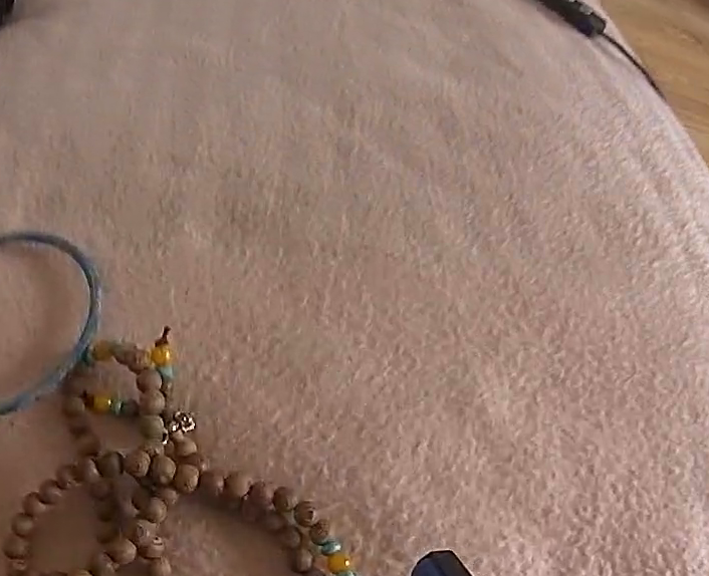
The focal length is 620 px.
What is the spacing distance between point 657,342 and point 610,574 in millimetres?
91

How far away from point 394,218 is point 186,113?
0.312 ft

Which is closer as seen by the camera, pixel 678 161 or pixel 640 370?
pixel 640 370

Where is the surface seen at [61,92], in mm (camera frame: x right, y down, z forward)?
(-122, -90, 241)

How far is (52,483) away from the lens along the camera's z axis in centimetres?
14.0

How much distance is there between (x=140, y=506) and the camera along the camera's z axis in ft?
0.47

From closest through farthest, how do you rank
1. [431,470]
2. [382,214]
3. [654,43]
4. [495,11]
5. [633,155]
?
[431,470] → [382,214] → [633,155] → [495,11] → [654,43]

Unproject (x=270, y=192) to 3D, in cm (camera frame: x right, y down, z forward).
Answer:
(-2.9, -3.4, 21.9)

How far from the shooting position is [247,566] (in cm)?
14.4

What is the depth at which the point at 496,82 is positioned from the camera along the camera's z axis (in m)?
0.29

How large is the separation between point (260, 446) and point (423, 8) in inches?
10.65

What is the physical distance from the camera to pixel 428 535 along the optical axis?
0.521 ft

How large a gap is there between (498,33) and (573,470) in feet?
0.81

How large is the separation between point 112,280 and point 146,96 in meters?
0.10

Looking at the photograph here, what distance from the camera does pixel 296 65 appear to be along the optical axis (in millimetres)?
272

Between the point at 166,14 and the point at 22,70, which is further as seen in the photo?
the point at 166,14

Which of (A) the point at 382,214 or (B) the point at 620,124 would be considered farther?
(B) the point at 620,124

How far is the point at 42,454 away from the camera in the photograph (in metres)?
0.15

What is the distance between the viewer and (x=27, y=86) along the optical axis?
9.52 inches

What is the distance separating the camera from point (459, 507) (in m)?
0.17

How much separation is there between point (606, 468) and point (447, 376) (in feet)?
0.20

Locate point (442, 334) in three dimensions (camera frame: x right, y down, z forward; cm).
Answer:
(2.8, 1.4, 19.7)

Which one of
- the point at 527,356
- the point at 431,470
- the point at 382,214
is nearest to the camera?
the point at 431,470
